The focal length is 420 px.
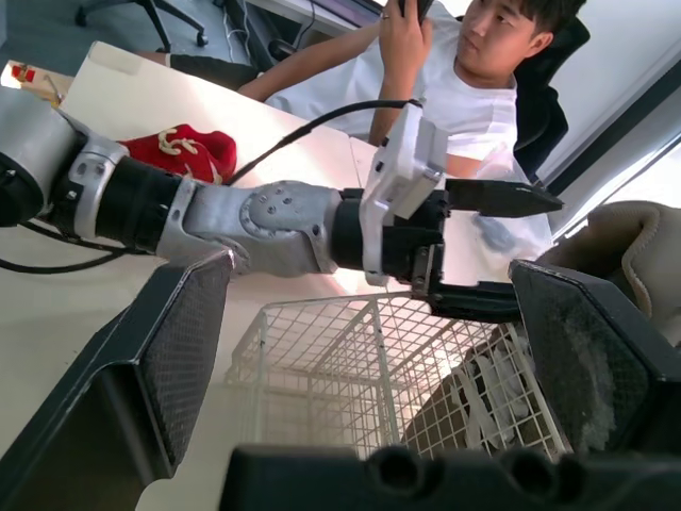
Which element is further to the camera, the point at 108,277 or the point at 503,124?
the point at 503,124

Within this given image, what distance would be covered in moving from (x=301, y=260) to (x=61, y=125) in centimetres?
16.3

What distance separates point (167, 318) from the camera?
0.067 metres

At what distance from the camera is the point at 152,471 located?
0.228ft

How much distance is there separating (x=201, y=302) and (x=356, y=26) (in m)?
1.320

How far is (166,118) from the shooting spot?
50.6 cm

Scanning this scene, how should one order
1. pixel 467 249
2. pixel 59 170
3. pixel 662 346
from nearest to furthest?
pixel 662 346 → pixel 59 170 → pixel 467 249

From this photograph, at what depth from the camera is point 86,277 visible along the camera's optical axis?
331mm

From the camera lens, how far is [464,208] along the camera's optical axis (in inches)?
11.03

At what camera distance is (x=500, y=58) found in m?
0.849

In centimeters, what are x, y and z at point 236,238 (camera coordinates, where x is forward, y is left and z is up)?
(26.2, 6.6, 0.9)

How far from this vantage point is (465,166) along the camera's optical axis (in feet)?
2.940

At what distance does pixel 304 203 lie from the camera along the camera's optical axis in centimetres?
26.0

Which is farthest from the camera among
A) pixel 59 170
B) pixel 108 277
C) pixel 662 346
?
pixel 108 277

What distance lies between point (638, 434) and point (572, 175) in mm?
1162

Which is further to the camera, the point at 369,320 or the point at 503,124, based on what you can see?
the point at 503,124

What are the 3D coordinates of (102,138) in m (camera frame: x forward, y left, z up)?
(0.258, 0.150, 0.072)

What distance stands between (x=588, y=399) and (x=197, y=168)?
1.328 feet

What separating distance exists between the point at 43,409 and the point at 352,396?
1.126 feet

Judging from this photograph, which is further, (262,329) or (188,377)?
(262,329)

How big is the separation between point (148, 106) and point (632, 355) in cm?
55.9

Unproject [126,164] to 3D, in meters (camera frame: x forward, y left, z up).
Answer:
(0.259, 0.136, 0.056)

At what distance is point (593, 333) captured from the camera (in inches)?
2.75
